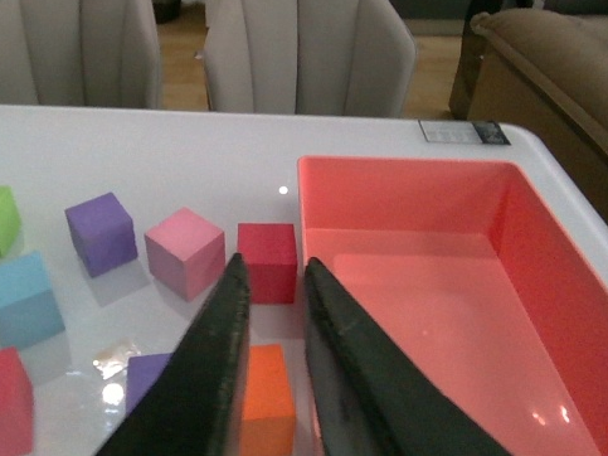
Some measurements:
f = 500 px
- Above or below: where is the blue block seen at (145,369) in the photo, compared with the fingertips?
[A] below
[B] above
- [A] below
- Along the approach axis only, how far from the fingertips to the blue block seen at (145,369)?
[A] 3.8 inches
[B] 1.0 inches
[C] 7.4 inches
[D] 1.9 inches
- [C] 7.4 inches
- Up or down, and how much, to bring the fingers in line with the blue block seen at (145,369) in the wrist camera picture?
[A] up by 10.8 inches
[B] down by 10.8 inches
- [B] down by 10.8 inches
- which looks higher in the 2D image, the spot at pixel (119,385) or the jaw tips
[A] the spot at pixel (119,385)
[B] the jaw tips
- [B] the jaw tips
